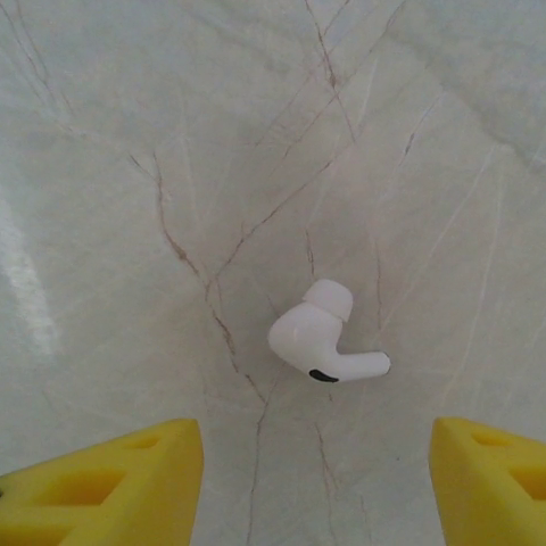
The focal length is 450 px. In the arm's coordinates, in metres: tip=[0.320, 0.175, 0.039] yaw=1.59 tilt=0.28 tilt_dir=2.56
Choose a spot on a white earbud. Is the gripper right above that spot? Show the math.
White earbud: pixel (320, 339)
Where the gripper would land: (298, 383)
Error right in the picture ≈ 0.003 m
Error up in the picture ≈ 0.017 m
Picture right, in the arm's axes = (cos(yaw), sin(yaw)) = (cos(1.59), sin(1.59)) = (-0.019, 1.000)
Picture up, in the arm's axes = (-sin(yaw), cos(yaw)) = (-1.000, -0.019)
Move = error right * picture right + error up * picture up = 0.003 * (-0.019, 1.000) + 0.017 * (-1.000, -0.019) = (-0.017, 0.003) m
Goal = tip + move = (0.320, 0.175) + (-0.017, 0.003) = (0.303, 0.178) m
Length of the move = sqrt((-0.017)^2 + 0.003^2) = 0.017 m
Lined up (within 0.02 m)? 0.017 < 0.02, so yes
